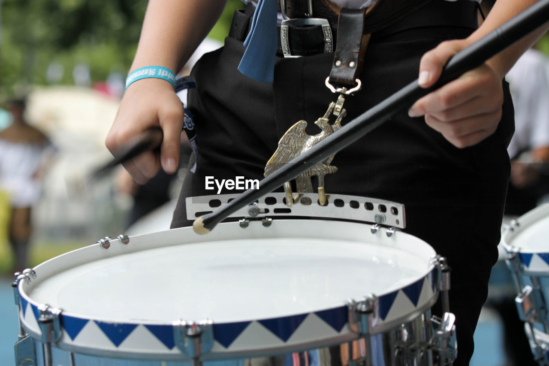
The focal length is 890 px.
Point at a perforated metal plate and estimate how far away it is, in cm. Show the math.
Position in the image: (306, 207)
Edge pixels: (185, 202), (405, 213)
Size in the image = sqrt((405 - 185)^2 + (213 - 202)^2) = 220 px
Real size: about 23.3 cm
Depth = focal length * real size / size in the image = 890 * 23.3 / 220 = 94.3 cm
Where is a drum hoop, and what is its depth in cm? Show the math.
Position in the image: (337, 309)
Edge pixels: (21, 305), (436, 295)
Size in the image = sqrt((436 - 21)^2 + (305 - 295)^2) = 415 px
Real size: about 34.9 cm
Depth = focal length * real size / size in the image = 890 * 34.9 / 415 = 74.8 cm
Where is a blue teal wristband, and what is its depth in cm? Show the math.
Position in the image: (151, 74)
Edge pixels: (125, 78), (174, 74)
Size in the image = sqrt((174 - 125)^2 + (78 - 74)^2) = 49 px
Real size: about 5.4 cm
Depth = focal length * real size / size in the image = 890 * 5.4 / 49 = 98.1 cm
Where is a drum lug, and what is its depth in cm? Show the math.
Position in the image: (442, 279)
Edge pixels: (439, 255), (447, 312)
Size in the image = sqrt((447 - 439)^2 + (312 - 255)^2) = 58 px
Real size: about 5.1 cm
Depth = focal length * real size / size in the image = 890 * 5.1 / 58 = 78.3 cm
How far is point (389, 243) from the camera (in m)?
0.90
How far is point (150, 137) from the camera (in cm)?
88.1
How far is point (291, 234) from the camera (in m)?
0.97
